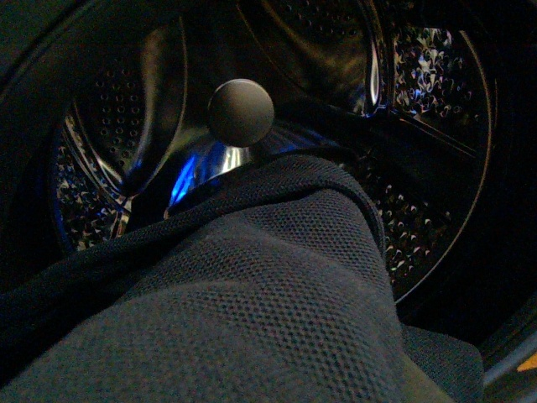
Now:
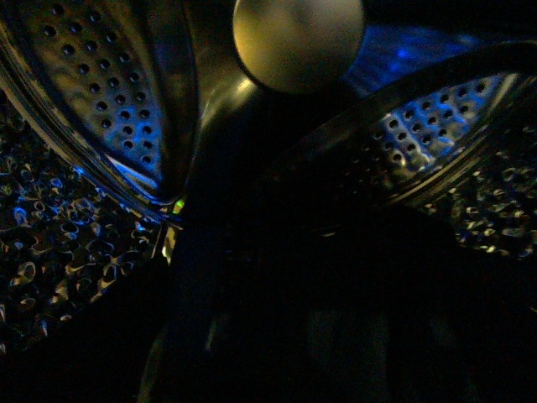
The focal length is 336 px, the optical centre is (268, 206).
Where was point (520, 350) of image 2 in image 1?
on the gripper
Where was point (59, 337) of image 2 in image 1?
on the gripper
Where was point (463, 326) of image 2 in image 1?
on the gripper
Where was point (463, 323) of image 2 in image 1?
on the gripper
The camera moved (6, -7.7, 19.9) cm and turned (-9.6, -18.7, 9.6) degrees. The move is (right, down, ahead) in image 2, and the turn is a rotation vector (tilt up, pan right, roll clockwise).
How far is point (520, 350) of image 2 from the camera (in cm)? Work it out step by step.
Match in image 1: it moves with the camera, so can't triangulate
Depth by eye ≈ 6.9 cm
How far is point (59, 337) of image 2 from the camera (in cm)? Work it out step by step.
Match in image 1: it moves with the camera, so can't triangulate
Depth by eye ≈ 6.5 cm
